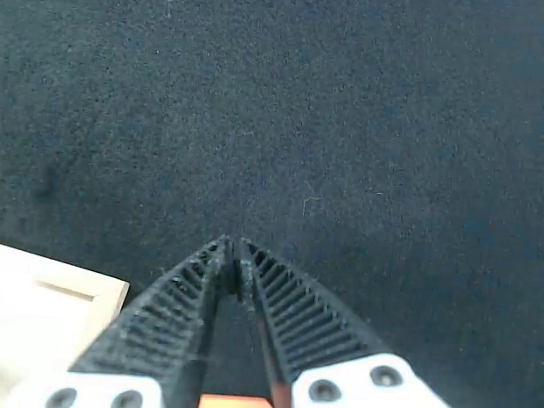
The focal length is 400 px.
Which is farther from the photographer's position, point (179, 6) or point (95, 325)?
point (179, 6)

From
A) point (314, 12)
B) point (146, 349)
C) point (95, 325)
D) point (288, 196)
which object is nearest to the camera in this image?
point (146, 349)

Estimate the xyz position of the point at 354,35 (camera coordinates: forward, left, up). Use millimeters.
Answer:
(215, -44, 91)

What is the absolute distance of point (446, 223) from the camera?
0.194 metres

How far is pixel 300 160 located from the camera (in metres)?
0.195

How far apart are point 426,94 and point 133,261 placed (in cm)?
16.8

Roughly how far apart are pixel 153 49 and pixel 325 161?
0.342ft

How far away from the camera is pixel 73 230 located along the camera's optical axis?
0.581 ft

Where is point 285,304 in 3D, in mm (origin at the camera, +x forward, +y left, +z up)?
(99, -3, -25)

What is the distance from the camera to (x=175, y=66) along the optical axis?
20.0cm

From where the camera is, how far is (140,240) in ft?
0.586

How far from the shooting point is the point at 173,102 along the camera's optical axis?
19.6 centimetres

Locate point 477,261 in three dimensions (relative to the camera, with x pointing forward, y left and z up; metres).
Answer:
(0.191, -0.097, -0.027)

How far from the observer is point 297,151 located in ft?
0.643

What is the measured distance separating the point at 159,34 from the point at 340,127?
0.344ft

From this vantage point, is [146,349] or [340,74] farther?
[340,74]

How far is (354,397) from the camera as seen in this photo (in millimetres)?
72

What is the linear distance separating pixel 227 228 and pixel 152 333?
98mm

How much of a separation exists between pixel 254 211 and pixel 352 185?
5.0 centimetres

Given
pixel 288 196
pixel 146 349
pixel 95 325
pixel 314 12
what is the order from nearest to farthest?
pixel 146 349, pixel 95 325, pixel 288 196, pixel 314 12

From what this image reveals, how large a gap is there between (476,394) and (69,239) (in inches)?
7.49

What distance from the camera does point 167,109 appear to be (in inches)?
7.66
